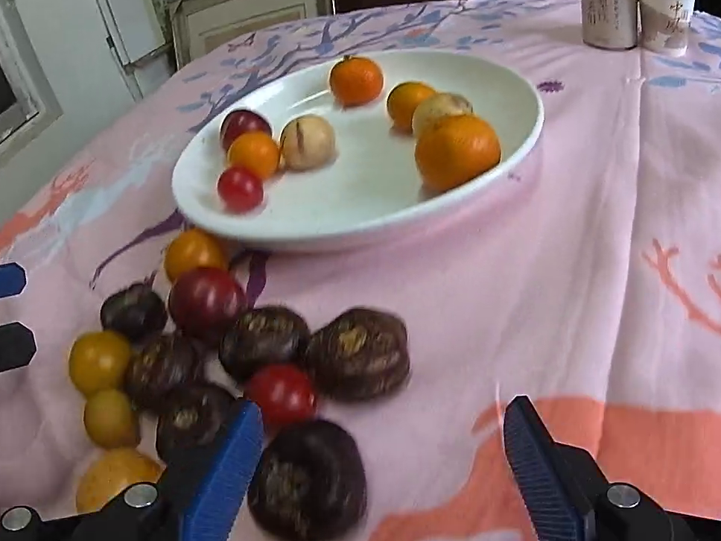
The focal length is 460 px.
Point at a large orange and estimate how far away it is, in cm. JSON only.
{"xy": [458, 148], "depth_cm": 22.4}
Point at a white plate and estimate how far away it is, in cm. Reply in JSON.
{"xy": [342, 206], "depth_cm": 27.0}
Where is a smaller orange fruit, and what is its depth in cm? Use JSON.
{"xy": [255, 151], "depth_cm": 28.7}
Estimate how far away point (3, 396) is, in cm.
21.8
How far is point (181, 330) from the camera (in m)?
0.21
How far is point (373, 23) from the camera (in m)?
0.59
